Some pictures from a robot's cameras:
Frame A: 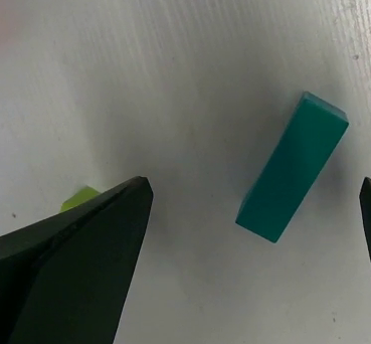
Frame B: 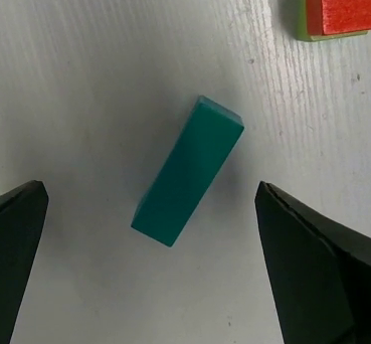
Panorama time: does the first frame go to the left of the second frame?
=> Yes
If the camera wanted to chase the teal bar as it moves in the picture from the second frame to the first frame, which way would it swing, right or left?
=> Right
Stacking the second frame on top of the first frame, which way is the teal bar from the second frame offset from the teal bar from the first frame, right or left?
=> Left
